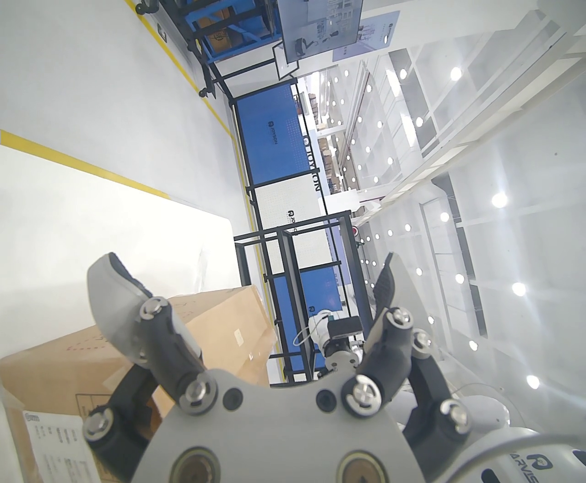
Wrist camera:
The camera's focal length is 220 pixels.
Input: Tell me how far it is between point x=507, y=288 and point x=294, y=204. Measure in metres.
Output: Around 3.91 metres, point to point.
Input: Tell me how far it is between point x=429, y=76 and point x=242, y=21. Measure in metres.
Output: Around 3.32 metres, point to point.
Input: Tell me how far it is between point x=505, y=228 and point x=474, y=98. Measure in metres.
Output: Around 2.10 metres, point to point.
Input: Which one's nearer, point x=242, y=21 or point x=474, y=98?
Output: Point x=242, y=21 is nearer.
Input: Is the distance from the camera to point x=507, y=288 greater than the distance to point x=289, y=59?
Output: yes
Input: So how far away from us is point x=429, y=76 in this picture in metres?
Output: Roughly 3.58 metres from the viewpoint.
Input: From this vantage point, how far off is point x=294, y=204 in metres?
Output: It's roughly 3.20 metres from the lens.
